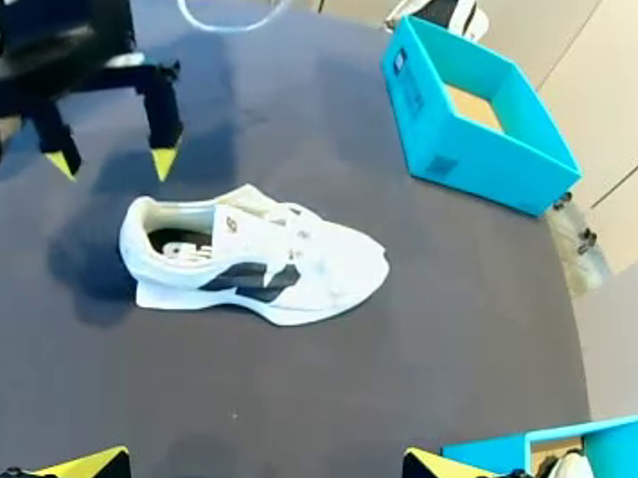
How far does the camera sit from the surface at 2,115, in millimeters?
approx. 149 mm
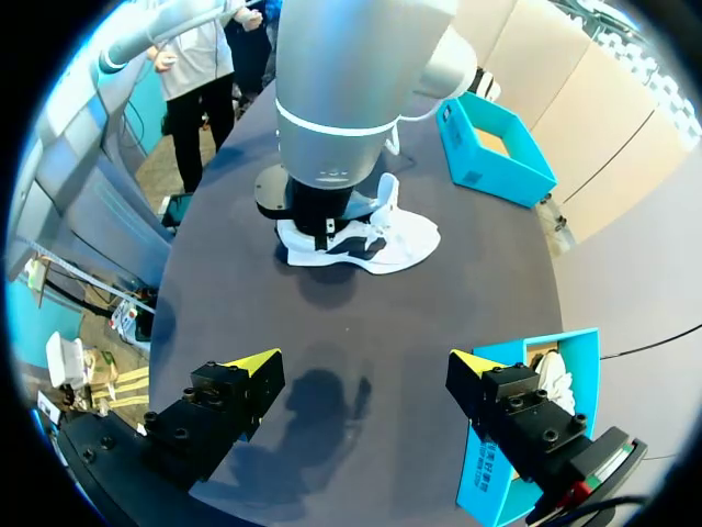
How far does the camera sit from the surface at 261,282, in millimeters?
approx. 382 mm
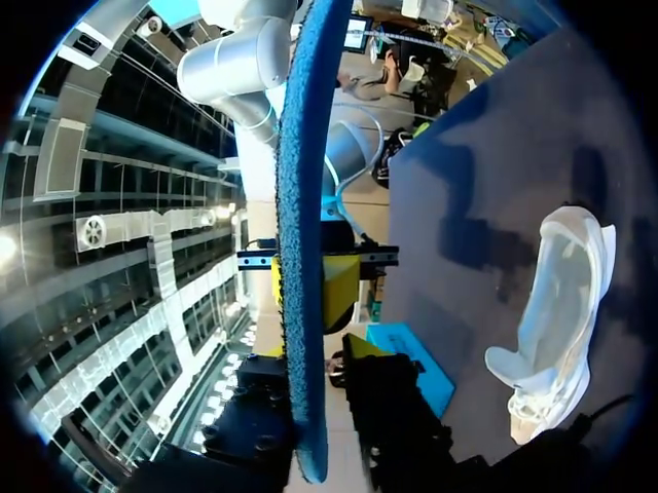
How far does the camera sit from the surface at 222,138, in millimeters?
approx. 5462 mm
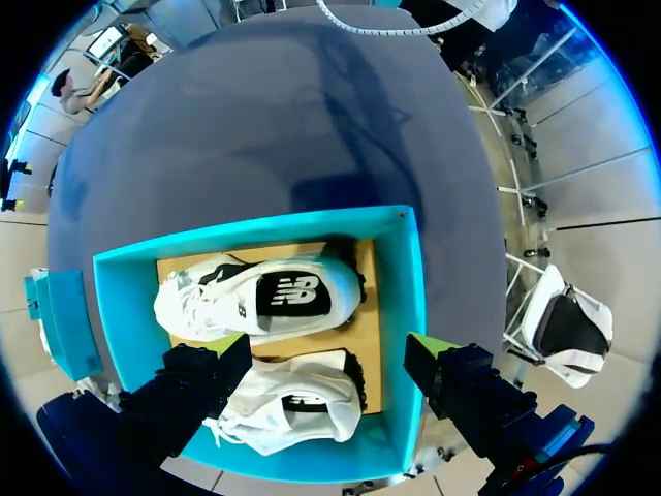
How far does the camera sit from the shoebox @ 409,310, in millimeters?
approx. 163 mm
